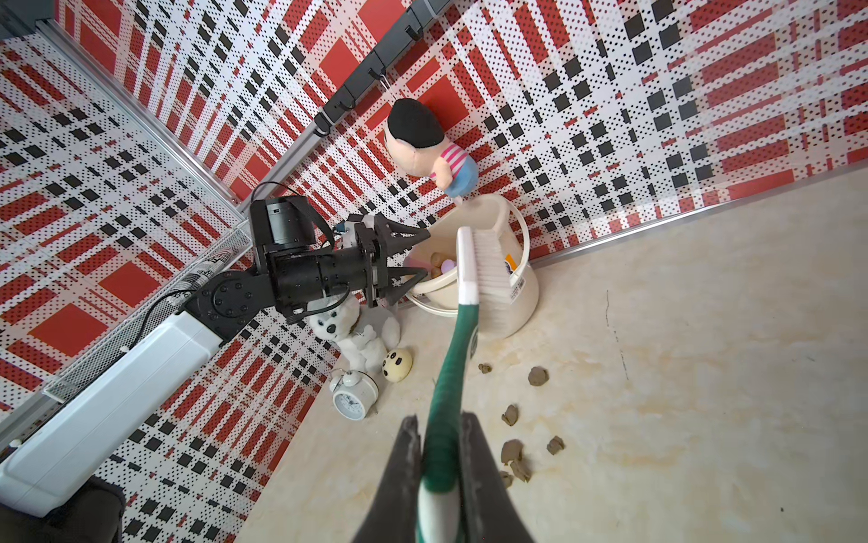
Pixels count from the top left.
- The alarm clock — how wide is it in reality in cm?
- about 9.5 cm
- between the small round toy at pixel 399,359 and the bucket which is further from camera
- the small round toy
